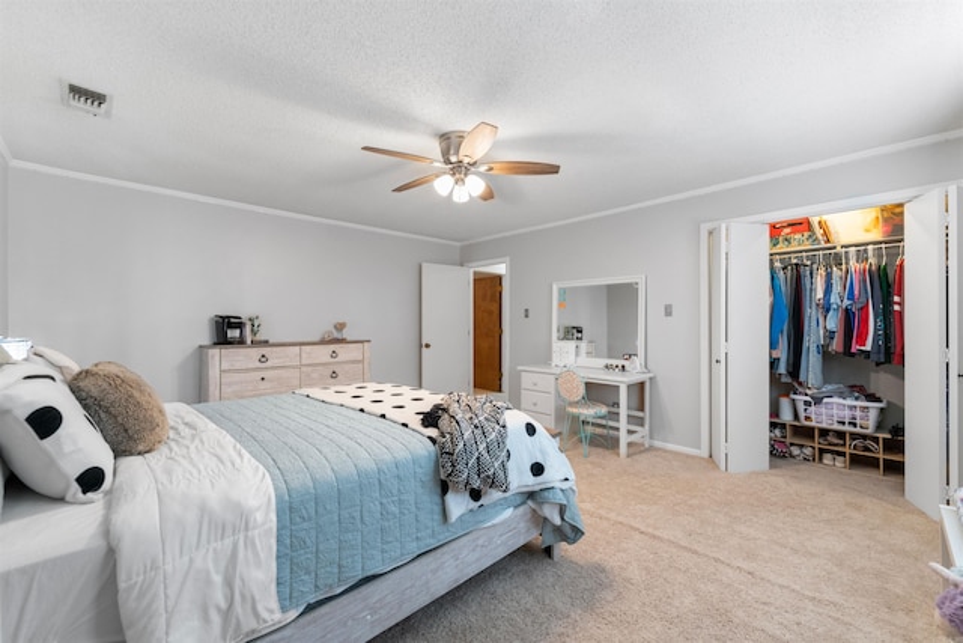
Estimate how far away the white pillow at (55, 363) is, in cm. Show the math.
Endpoints: (31, 347), (77, 373)
Actual size ≈ 23.0 cm
Size in the image = sqrt((77 - 31)^2 + (373 - 347)^2) = 53 px
Focal length ≈ 420 px
Depth = focal length * actual size / size in the image = 420 * 23.0 / 53 = 182.3 cm
